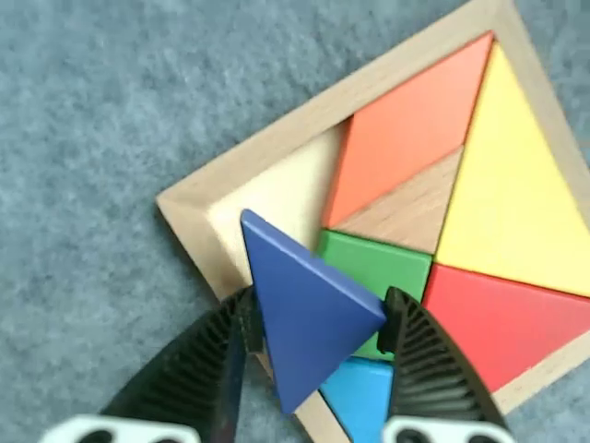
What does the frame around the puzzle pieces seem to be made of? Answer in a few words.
Light-coloured wood
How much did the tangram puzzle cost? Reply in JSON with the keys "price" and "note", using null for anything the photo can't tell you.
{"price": null, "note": "The photo doesn't show what the puzzle cost."}
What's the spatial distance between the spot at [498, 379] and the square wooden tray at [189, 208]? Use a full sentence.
The actual distance between the spot at [498, 379] and the square wooden tray at [189, 208] is close to 11.3 cm.
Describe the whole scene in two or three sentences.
A black two-fingered gripper holds a dark blue triangular piece over a tangram puzzle in a wooden frame. Pieces in orange, yellow, red, green, light blue and plain wood already sit in the frame, with an empty space left beside them. The puzzle rests on a mottled grey-blue surface.
